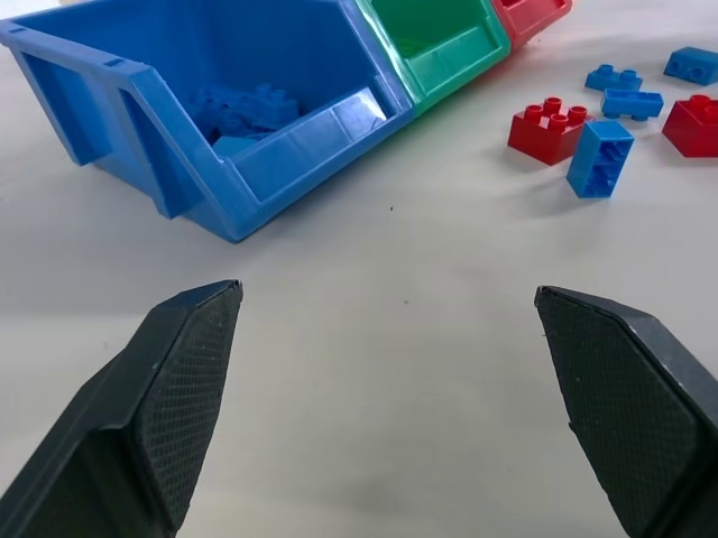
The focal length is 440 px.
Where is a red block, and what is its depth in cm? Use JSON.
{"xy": [691, 126], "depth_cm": 24.8}
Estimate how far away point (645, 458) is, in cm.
6.6
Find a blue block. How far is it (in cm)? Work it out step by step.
Position in the image: (604, 142)
Opposite edges: (583, 197), (613, 121)
Size in pixels = sqrt((613 - 583)^2 + (197 - 121)^2) = 82 px
Real size ≈ 3.9 cm
Depth = focal length * real size / size in pixels = 440 * 3.9 / 82 = 20.9 cm
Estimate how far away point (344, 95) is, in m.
0.22
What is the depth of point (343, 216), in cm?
22.8
